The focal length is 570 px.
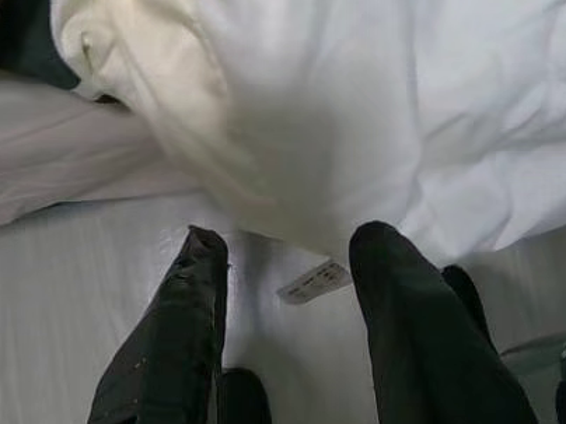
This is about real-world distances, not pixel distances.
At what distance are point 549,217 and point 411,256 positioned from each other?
17.6cm

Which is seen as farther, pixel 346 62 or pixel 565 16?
pixel 565 16

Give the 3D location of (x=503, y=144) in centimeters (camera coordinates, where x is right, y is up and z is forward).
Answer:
(7.3, 2.3, 19.4)

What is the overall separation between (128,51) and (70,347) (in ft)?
1.615

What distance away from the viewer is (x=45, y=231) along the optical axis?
0.594m

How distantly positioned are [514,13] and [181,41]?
9.7cm

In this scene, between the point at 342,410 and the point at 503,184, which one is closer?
the point at 503,184

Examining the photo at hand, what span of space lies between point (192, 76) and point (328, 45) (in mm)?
45

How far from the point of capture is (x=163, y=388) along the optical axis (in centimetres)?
6.6

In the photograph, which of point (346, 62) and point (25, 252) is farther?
point (25, 252)

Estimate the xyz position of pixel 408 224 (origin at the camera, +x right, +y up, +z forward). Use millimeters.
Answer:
(41, -4, 190)

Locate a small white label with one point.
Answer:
[315, 280]

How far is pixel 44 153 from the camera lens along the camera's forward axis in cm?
24.9

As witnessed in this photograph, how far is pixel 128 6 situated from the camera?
171 millimetres

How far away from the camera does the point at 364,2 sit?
0.140 m

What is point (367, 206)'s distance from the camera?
0.170 metres

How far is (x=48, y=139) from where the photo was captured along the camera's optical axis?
0.239 m

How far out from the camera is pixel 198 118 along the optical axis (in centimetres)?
16.5
